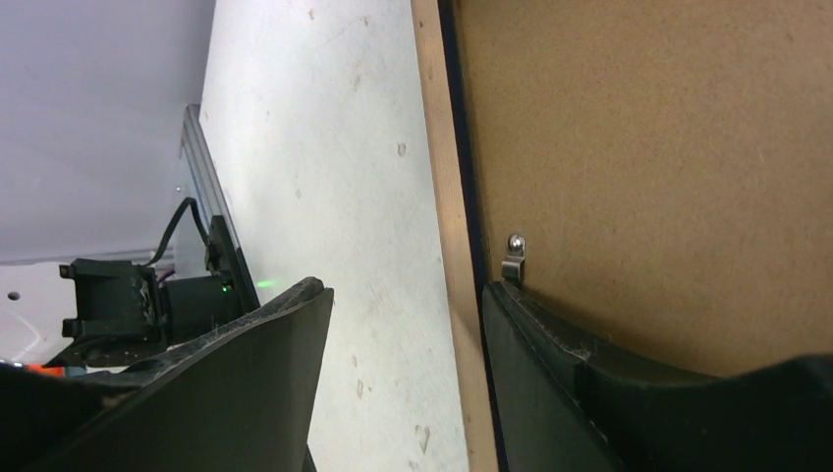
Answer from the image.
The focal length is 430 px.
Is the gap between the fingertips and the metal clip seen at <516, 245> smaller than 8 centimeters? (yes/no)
Yes
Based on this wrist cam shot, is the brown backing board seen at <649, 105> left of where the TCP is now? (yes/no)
No
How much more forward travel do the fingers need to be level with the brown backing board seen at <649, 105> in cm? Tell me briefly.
Close to 1.6 centimeters.
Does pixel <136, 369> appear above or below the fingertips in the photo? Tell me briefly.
In the photo, pixel <136, 369> is below the fingertips.
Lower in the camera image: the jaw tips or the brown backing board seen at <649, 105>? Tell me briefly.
In the camera image, the jaw tips appear lower than the brown backing board seen at <649, 105>.
